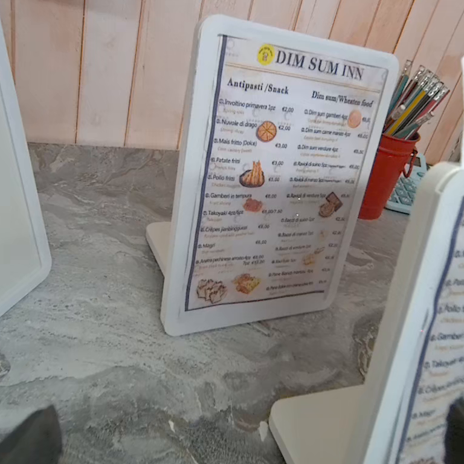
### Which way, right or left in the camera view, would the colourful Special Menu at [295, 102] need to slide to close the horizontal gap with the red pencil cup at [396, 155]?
Right

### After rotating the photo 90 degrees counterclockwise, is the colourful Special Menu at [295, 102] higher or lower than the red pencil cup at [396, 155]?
Lower

